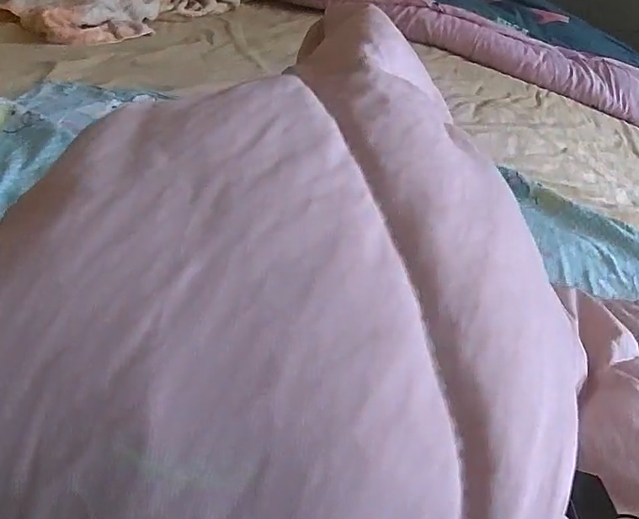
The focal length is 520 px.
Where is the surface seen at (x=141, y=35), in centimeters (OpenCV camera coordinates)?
(-31.8, -37.7, 78.9)

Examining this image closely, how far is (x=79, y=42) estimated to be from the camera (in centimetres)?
72.0

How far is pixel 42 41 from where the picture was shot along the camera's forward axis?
0.71 meters

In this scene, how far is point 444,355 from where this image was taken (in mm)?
68

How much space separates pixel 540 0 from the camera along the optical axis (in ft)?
3.81

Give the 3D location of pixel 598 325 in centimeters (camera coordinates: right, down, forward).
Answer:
(9.2, 2.1, 15.4)

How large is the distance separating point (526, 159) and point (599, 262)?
0.23 meters

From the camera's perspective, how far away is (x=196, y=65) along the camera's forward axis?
0.71m

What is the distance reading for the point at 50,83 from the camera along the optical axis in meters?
0.58

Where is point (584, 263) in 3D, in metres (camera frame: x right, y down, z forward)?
(0.257, 0.001, 0.461)

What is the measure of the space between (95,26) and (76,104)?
0.34 meters

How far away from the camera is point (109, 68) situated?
64.8 cm

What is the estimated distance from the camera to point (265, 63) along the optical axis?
757 mm

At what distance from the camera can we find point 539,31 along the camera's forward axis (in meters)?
1.08
